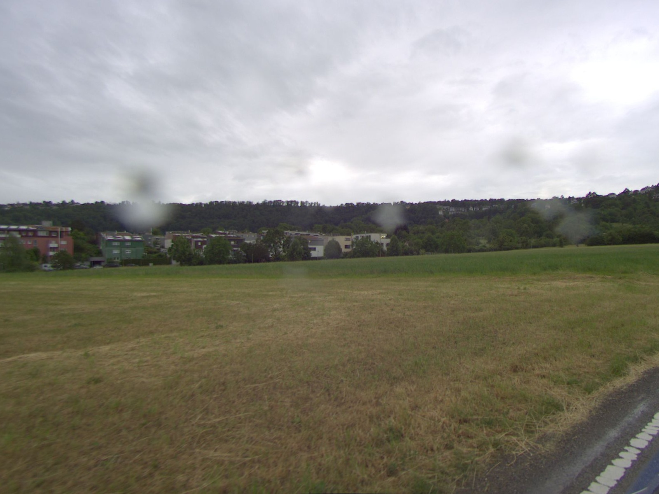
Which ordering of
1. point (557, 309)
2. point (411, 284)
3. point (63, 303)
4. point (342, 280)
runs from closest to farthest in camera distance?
point (557, 309), point (63, 303), point (411, 284), point (342, 280)

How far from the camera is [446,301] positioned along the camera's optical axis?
33.6ft

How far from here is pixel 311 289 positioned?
14.6m

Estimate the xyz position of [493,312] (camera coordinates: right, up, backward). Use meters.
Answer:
(3.33, -1.28, -8.18)

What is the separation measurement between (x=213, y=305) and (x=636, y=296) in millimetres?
11133

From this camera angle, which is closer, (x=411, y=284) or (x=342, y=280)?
(x=411, y=284)

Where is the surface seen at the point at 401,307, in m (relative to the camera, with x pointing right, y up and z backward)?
(1.67, -1.35, -9.41)

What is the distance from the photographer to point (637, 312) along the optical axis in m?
8.36

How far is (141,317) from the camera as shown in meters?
9.20

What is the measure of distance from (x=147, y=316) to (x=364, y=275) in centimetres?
1333

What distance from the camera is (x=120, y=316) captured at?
9.36 meters

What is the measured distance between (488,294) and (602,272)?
827 cm

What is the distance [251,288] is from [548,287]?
10613mm

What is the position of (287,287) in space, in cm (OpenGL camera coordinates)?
(-160, -150, -1580)

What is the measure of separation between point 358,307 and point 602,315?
5.09m

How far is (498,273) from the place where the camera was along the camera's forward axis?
1814 cm

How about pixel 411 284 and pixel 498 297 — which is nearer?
pixel 498 297

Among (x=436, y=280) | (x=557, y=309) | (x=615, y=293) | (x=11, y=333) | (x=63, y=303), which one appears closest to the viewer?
(x=11, y=333)

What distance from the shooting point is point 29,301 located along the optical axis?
13.4 meters

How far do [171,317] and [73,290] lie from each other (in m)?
11.8

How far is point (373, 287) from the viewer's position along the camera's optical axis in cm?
1490

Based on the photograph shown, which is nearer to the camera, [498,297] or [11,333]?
[11,333]

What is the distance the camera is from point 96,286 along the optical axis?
1984 centimetres
